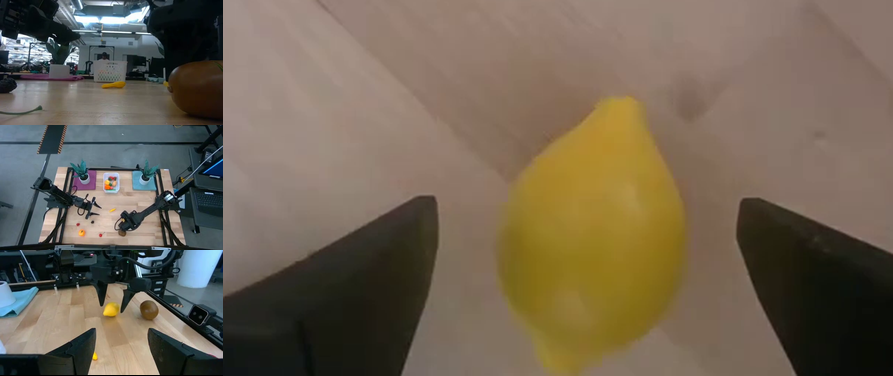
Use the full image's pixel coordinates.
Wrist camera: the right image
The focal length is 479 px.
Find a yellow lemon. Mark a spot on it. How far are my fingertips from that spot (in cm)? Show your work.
Where the fingertips would meet: at (599, 214), depth ~ 10.9 cm
Yellow lemon: at (590, 233), depth ~ 9.9 cm
Forward = object depth - fingertip depth = 9.9 - 10.9 = -1.0 cm
Right of the fingertips ~ -0.3 cm
Down from the fingertips ~ 0.2 cm
Total distance = sqrt(forward**2 + right**2 + down**2) = sqrt((-1.0)**2 + (-0.3)**2 + 0.2**2) = 1.1 cm
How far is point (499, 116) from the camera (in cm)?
13.9
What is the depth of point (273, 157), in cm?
14.0
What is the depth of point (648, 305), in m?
0.102
